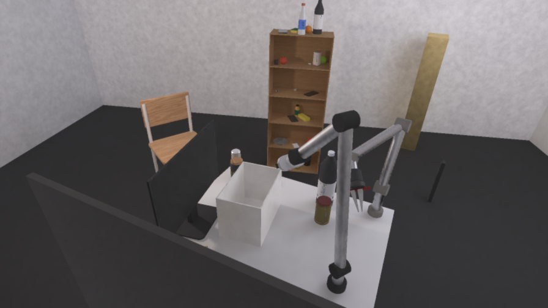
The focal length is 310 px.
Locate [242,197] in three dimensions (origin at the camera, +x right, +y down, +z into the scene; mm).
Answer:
(-164, 228, 1589)

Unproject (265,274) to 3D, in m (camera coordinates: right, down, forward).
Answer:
(-0.017, 0.234, 0.591)

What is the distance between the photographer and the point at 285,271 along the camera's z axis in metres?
1.231

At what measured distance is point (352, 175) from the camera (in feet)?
4.201

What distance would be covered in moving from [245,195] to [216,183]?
0.212 metres

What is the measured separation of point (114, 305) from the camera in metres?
1.020

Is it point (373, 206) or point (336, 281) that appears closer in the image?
point (336, 281)

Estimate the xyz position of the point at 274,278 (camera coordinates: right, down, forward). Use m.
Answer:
(0.001, 0.238, 0.585)

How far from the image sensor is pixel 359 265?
1.264 meters

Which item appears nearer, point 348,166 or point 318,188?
point 348,166

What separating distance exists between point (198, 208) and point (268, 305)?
0.983 metres

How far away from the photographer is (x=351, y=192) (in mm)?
1269

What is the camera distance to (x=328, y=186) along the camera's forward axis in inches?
58.50

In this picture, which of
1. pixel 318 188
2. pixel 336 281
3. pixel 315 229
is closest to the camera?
pixel 336 281

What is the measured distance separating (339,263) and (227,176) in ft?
2.917

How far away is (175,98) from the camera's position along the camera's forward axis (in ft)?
8.772

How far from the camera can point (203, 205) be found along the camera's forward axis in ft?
5.065

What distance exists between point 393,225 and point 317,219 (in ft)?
4.558

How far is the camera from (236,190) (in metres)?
1.489

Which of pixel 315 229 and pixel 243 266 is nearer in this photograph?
pixel 243 266

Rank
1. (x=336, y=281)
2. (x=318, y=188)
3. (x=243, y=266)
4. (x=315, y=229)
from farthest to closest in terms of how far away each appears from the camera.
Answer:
(x=318, y=188) > (x=315, y=229) > (x=336, y=281) > (x=243, y=266)

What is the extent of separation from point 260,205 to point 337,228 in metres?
0.603

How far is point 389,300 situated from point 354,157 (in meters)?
1.198
